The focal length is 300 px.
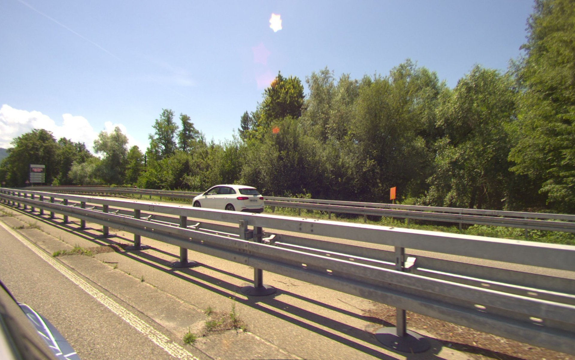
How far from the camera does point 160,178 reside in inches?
1430

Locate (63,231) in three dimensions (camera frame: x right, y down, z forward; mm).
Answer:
(-6852, 1578, 9327)

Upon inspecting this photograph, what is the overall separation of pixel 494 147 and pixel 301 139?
13.1 m

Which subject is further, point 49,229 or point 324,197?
point 324,197

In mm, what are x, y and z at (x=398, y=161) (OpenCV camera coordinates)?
(8807, -1322, 22835)

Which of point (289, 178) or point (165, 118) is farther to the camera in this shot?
point (165, 118)

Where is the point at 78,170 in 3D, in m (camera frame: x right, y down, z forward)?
(-47.07, -1.97, 68.94)

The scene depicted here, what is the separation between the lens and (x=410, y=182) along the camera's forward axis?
23.5 meters

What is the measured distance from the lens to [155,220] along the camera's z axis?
13.1 meters

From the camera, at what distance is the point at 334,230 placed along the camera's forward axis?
11.5 m

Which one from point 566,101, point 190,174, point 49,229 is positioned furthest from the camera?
point 190,174

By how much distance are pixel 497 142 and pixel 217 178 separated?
22.1m

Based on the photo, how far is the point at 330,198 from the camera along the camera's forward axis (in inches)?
869

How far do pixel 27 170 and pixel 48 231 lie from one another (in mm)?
86055

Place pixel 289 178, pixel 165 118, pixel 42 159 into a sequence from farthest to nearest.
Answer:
pixel 42 159
pixel 165 118
pixel 289 178

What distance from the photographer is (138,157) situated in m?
61.5

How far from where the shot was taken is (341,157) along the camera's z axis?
23.2m

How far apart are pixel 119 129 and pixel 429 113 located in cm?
7344

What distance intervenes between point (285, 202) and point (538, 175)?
16.3 meters

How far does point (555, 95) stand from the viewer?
1504 centimetres

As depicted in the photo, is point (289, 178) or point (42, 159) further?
point (42, 159)

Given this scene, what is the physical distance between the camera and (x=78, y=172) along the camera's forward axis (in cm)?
6807

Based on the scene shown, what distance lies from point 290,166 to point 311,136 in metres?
4.98
